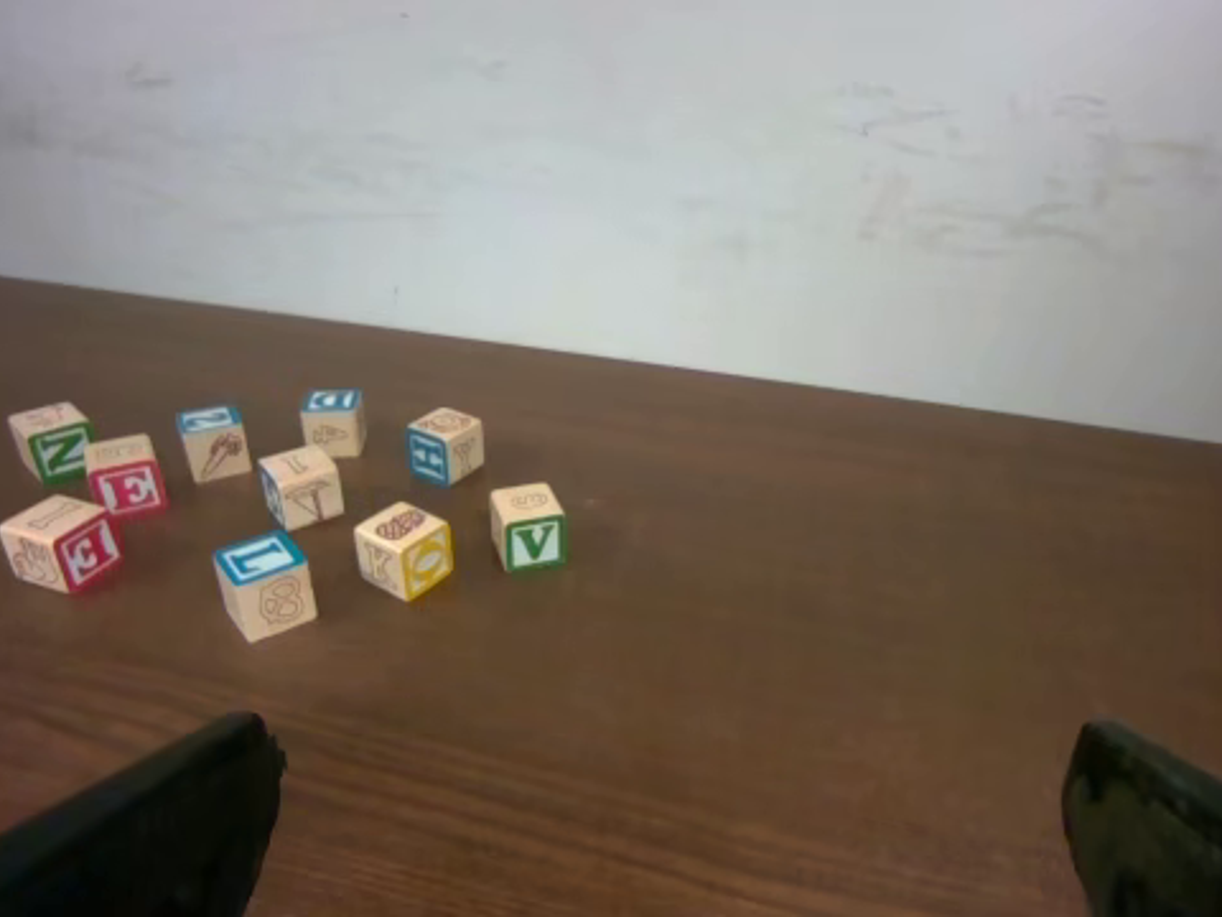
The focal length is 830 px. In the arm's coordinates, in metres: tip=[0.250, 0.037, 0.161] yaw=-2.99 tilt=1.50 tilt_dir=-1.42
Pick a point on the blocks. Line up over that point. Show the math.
Blocks: at (299, 485)
Spot straight below the gripper: below the image
Error right in the image ≈ -0.179 m
Error up in the image ≈ 0.288 m
Image right, in the arm's axes = (cos(yaw), sin(yaw)) = (cos(-2.99), sin(-2.99)) = (-0.989, -0.151)
Image up, in the arm's axes = (-sin(yaw), cos(yaw)) = (0.151, -0.989)
Move = error right * image right + error up * image up = -0.179 * (-0.989, -0.151) + 0.288 * (0.151, -0.989) = (0.221, -0.258) m
New position = tip + move = (0.250, 0.037) + (0.221, -0.258) = (0.471, -0.221) m
Distance to move = sqrt(0.221^2 + (-0.258)^2) = 0.340 m
Lined up already (within 0.02 m)? 0.340 >= 0.02, so no
